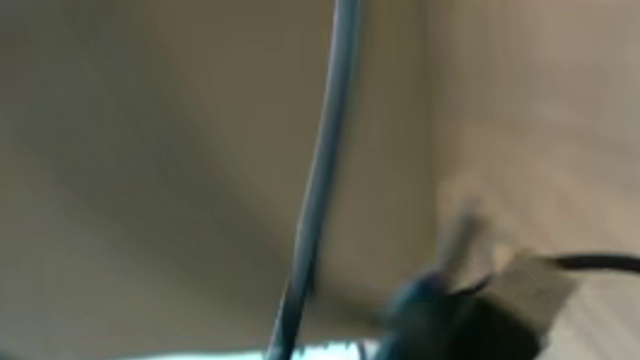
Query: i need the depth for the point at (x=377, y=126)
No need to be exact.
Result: 87 cm.
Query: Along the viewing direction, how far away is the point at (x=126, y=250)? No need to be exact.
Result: 89 cm.
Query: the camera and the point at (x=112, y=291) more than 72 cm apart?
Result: Yes.
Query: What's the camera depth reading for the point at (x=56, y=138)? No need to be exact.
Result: 85 cm.
